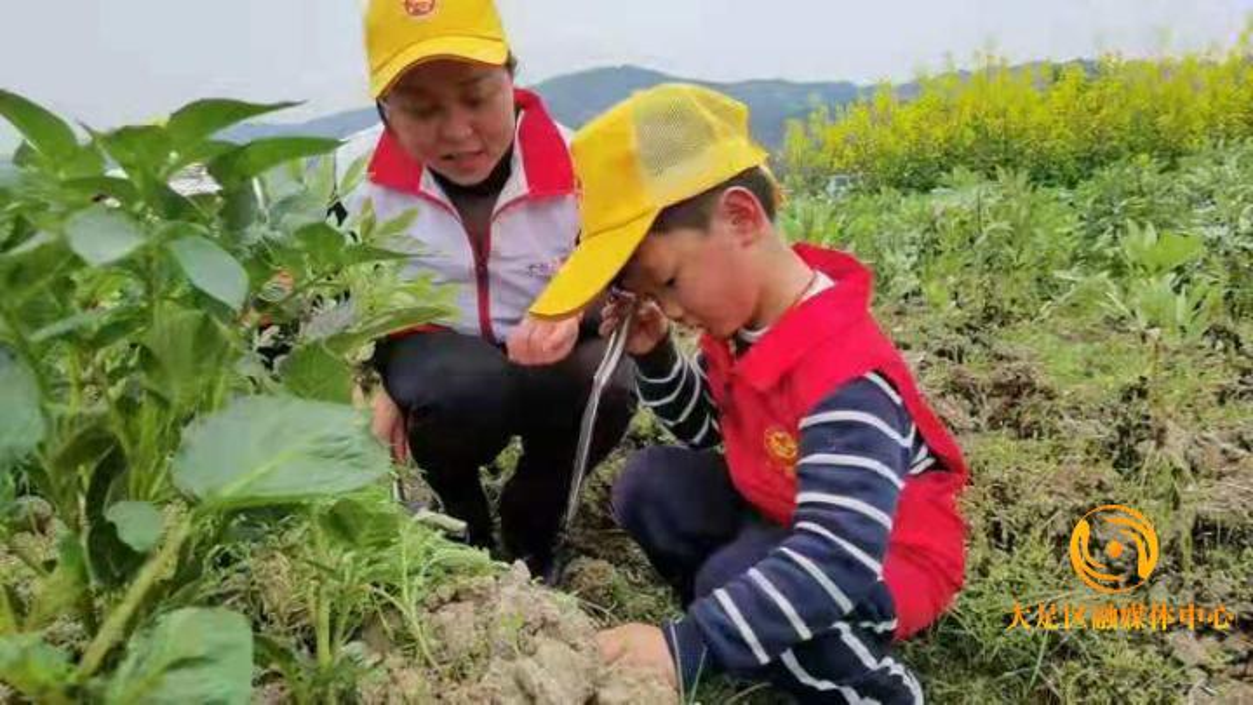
Figure out the length of the yellow baseball cap near (x=644, y=178).
0.28 metres.
Figure out the length of the cap brim near (x=439, y=53).
0.15 metres.
Say how far the yellow baseball cap near (x=644, y=178) is from the jacket collar near (x=528, y=159).
0.57 metres.
In the actual world, the black pants near (x=493, y=415) is how far from the red and white jacket near (x=512, y=221)?
0.25 metres.
